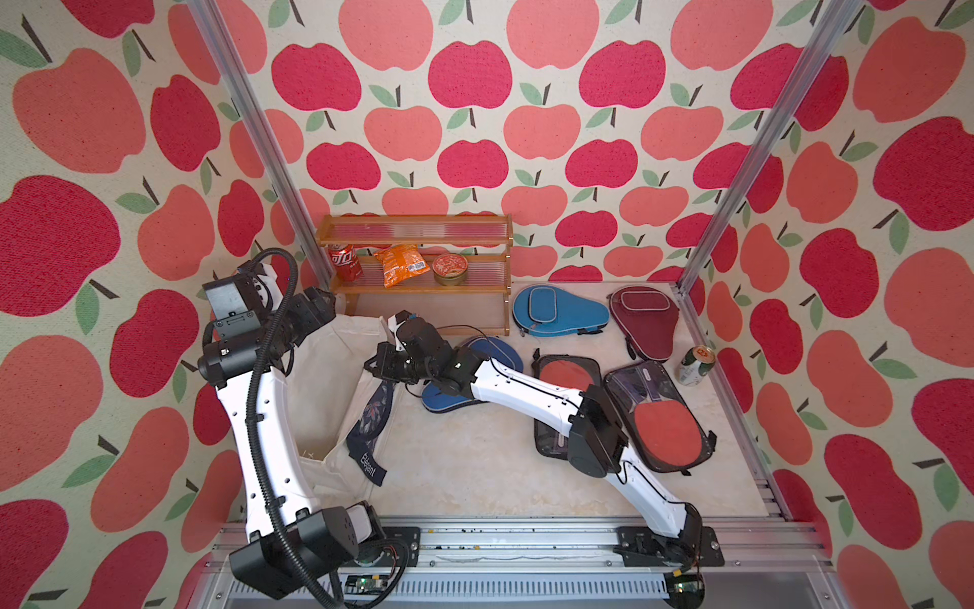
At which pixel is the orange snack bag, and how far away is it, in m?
(401, 263), 1.006 m
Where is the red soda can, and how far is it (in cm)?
(344, 259), 95.7 cm
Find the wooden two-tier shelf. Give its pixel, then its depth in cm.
(469, 255), 119.6 cm
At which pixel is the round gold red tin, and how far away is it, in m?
(449, 270), 1.003 m
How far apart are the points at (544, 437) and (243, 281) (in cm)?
68.5
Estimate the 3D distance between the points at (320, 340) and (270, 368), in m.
0.427
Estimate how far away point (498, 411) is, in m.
0.948
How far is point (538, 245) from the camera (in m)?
1.168
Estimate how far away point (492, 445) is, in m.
0.899
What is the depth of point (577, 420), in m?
0.542
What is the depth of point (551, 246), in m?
1.170
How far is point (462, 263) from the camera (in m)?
1.020
